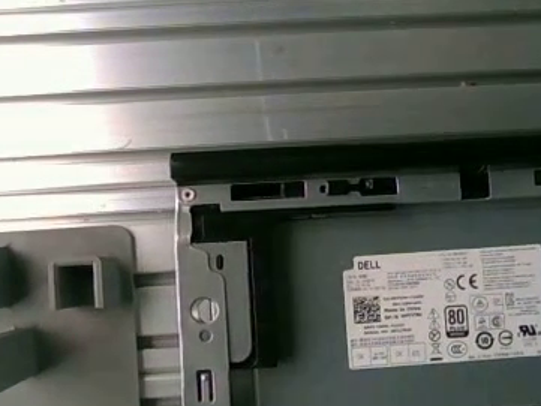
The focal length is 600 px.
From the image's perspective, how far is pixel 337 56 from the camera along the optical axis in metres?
0.39

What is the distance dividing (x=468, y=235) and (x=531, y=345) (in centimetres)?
4.8

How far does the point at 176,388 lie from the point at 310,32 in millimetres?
246

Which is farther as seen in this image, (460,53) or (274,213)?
(460,53)

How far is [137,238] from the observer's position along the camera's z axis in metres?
0.38

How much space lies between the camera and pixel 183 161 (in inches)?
8.29

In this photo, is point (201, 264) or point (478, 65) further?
point (478, 65)

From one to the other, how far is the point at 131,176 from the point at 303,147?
194 mm

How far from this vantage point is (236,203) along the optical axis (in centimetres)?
21.5

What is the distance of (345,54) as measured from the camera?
1.293 feet

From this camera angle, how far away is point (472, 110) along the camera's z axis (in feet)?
1.29

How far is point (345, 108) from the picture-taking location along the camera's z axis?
15.38 inches

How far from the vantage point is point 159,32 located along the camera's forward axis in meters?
0.39

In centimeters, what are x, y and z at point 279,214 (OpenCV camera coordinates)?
(0.3, 0.5, 21.9)

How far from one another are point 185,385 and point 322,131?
22.4 cm

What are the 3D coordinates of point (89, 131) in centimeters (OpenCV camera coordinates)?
(-11.6, -4.6, 38.4)

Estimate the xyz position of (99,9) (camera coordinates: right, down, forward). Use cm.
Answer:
(-11.1, -12.5, 39.2)

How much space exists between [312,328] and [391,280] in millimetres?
35

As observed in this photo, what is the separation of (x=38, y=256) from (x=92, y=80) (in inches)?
4.66

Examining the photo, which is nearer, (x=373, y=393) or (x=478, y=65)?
(x=373, y=393)

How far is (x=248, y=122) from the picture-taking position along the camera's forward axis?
1.271 ft
